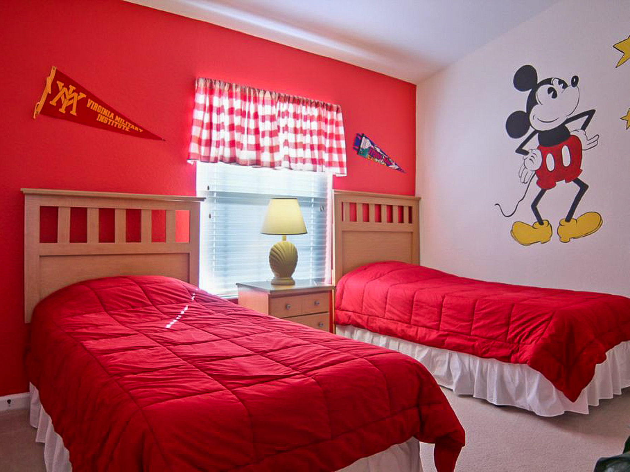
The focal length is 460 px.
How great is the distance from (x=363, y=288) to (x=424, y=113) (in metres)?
1.99

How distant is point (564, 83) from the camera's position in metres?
3.37

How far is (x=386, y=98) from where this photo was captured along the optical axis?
14.0 ft

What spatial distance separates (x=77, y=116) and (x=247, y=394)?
7.25 feet

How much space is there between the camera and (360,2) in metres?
3.12

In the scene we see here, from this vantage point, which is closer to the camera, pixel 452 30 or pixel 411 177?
pixel 452 30

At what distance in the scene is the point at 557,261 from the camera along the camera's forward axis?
11.2 ft

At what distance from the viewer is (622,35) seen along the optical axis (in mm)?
3069

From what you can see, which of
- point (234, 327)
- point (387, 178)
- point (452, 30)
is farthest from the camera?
point (387, 178)

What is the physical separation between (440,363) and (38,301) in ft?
7.73

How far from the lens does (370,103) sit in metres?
4.14

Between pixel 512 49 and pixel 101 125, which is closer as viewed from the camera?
pixel 101 125

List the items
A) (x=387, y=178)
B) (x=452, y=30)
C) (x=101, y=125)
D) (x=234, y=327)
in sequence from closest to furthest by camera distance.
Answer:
1. (x=234, y=327)
2. (x=101, y=125)
3. (x=452, y=30)
4. (x=387, y=178)

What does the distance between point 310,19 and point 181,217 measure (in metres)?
1.68

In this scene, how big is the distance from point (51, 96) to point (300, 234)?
5.75 feet

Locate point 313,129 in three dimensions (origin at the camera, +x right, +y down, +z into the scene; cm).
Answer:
(-1, -86, 367)

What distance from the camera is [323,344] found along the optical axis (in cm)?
172

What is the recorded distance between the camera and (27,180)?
254 cm

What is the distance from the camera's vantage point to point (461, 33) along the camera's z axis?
12.0 ft

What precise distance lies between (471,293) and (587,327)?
69cm

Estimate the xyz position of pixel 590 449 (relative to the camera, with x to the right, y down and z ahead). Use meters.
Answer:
(1.23, 0.96, 2.06)

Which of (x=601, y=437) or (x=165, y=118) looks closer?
(x=601, y=437)

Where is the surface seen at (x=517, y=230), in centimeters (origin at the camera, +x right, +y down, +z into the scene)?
(162, -5, 366)
